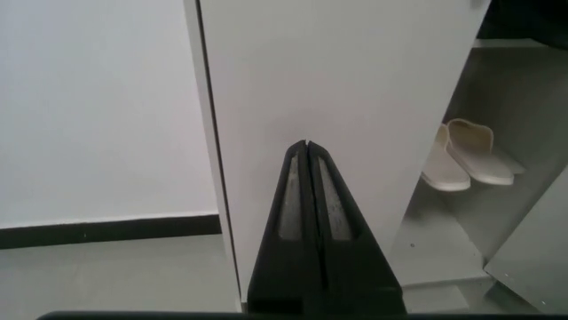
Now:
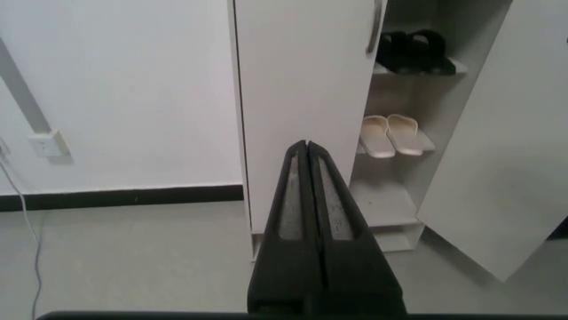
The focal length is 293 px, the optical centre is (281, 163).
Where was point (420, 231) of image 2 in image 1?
[486, 288]
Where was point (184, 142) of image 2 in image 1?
[143, 159]
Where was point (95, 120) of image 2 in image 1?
[5, 129]
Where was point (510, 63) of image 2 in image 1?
out of view
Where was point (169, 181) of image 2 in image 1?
[128, 211]
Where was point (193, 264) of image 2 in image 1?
out of view
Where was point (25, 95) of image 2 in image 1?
out of view
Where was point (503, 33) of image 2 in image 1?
out of view
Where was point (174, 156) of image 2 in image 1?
[131, 179]
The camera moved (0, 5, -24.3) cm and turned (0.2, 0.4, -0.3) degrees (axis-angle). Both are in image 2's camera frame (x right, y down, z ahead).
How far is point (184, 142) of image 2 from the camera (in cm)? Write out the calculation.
In image 1: (143, 159)
Lens distortion: small
With the camera's turn undone = (143, 159) rotated by (-0.2, -0.4, 0.3) degrees = (141, 159)
Disparity in x = 141 - 184 = -43 px
Pixels from centre = 141 - 281 = -140 px
Depth = (focal length * move right - pixels from centre * move ahead) / disparity = (293 * 0 - (-140) * (-24.3)) / (-43) = (0 - 3402) / (-43) = -3402 / (-43) = 79.1 cm
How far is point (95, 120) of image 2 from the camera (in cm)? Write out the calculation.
In image 1: (5, 129)
Lens distortion: small
With the camera's turn undone = (5, 129) rotated by (-0.2, -0.4, 0.3) degrees = (1, 128)
Disparity in x = 1 - 95 = -94 px
Pixels from centre = 1 - 281 = -280 px
Depth = (focal length * move right - pixels from centre * move ahead) / disparity = (293 * 0 - (-280) * (-24.3)) / (-94) = (0 - 6804) / (-94) = -6804 / (-94) = 72.4 cm
